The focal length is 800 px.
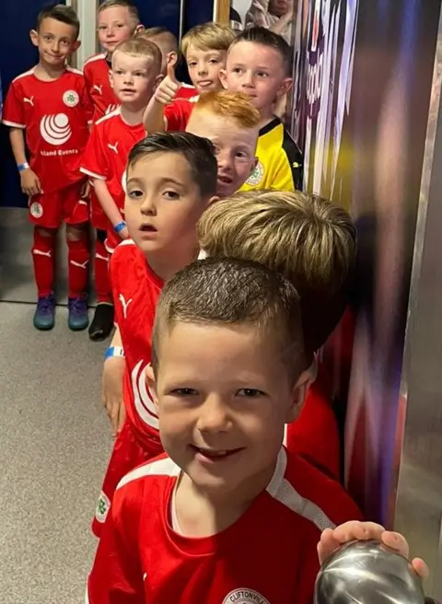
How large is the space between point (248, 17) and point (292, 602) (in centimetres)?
355

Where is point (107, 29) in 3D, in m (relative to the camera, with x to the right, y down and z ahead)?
(-0.54, -1.31, 3.85)

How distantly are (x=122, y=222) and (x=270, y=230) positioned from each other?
2546 millimetres

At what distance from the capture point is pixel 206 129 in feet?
6.24

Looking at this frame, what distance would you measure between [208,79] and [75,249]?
4.54 feet

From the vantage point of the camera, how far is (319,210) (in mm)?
1153

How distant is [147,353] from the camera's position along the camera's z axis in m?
1.60

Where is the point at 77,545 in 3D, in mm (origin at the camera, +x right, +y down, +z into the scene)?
(-417, 708, 2336)

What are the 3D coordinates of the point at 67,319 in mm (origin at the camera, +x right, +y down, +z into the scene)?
(-793, 88, 4156)

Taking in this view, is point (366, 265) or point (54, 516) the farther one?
point (54, 516)

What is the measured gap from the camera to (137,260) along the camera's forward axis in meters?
1.67

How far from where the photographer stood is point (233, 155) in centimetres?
189

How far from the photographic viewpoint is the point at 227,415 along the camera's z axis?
0.79 m

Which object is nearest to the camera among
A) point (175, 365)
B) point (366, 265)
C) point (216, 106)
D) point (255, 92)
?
point (175, 365)

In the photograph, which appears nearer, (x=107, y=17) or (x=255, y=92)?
(x=255, y=92)

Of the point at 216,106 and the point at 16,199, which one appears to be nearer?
the point at 216,106

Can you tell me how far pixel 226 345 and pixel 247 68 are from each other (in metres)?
1.74

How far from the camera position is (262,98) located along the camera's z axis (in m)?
2.35

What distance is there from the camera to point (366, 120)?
3.42 feet

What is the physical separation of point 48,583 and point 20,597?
9 cm

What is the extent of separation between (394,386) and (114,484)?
3.57ft

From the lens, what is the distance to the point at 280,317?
2.77 ft

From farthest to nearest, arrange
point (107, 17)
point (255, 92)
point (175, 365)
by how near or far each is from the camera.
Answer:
point (107, 17), point (255, 92), point (175, 365)
